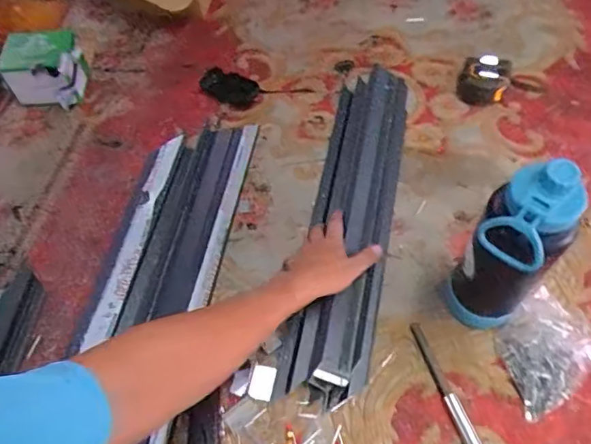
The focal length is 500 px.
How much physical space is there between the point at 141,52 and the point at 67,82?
17.6cm

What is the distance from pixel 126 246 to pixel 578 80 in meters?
0.801

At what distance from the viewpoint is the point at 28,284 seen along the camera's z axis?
0.752 metres

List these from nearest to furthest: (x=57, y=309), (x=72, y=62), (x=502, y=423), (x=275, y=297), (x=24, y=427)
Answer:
(x=24, y=427)
(x=275, y=297)
(x=502, y=423)
(x=57, y=309)
(x=72, y=62)

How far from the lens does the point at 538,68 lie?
89.9 cm

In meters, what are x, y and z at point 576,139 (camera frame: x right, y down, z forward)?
(0.462, -0.135, 0.824)

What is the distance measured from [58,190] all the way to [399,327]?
60.1 centimetres

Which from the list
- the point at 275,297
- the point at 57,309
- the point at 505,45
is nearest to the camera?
the point at 275,297

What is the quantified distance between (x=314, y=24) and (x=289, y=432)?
77.7 cm

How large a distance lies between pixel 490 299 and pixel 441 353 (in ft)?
0.334

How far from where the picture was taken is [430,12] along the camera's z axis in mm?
1010

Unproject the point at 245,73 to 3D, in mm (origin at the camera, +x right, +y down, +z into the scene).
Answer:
(-97, -288, 968)

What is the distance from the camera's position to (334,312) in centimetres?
64.9

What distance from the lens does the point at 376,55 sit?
93.3 cm

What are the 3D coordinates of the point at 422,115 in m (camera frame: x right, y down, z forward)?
(0.220, -0.185, 0.867)

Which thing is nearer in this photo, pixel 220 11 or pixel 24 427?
pixel 24 427

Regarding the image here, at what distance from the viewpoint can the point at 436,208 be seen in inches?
30.86

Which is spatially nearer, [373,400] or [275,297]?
[275,297]

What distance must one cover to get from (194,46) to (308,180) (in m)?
0.400

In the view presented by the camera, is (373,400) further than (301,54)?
No

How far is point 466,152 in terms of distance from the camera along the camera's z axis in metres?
0.834

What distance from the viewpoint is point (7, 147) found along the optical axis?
0.922 m

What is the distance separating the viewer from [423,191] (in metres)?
0.799
